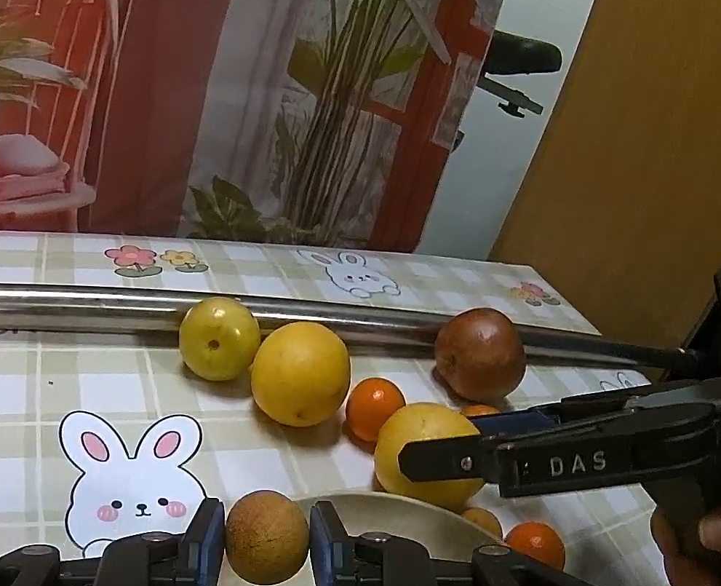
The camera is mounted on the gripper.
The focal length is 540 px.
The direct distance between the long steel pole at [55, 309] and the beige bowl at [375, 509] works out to 21cm.
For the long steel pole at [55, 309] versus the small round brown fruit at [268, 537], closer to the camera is the small round brown fruit.
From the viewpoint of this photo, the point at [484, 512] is 26cm away.
